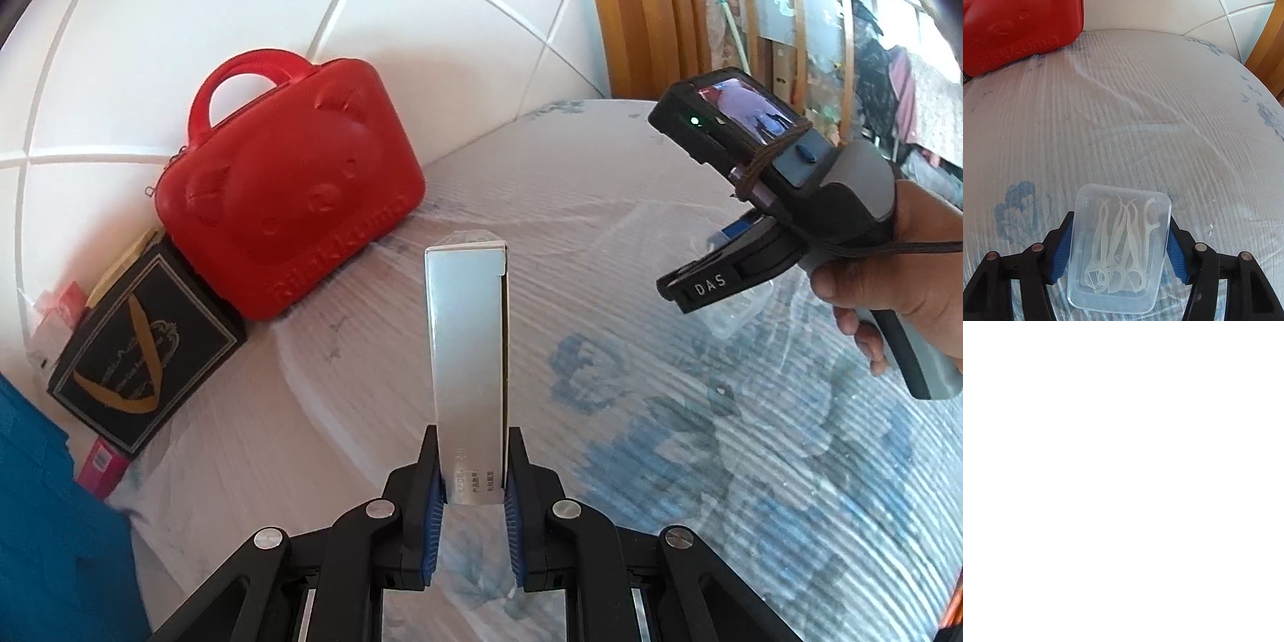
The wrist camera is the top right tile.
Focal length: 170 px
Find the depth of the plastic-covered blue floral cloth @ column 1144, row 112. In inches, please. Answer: 8 inches
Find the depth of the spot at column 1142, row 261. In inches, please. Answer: 4 inches
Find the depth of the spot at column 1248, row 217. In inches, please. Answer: 6 inches
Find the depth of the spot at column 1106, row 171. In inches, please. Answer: 7 inches
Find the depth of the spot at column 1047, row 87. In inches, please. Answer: 9 inches
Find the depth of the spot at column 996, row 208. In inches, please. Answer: 6 inches
